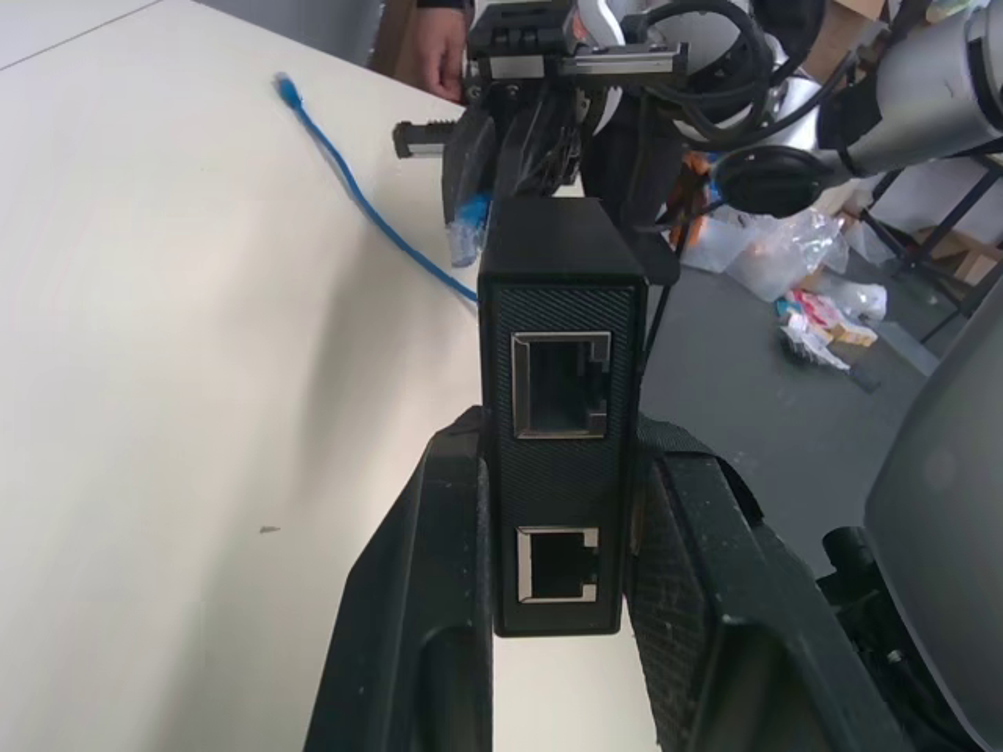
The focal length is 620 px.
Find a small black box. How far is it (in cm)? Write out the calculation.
Location: (561, 289)
Edges: (486, 416), (635, 416)
Span in the image = 635 - 486 = 149 px
Real span ~ 1.9 cm
Depth = focal length * real span / span in the image = 620 * 1.9 / 149 = 7.9 cm
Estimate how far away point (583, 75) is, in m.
0.212
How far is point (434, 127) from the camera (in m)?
0.269
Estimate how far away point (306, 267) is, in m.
0.320
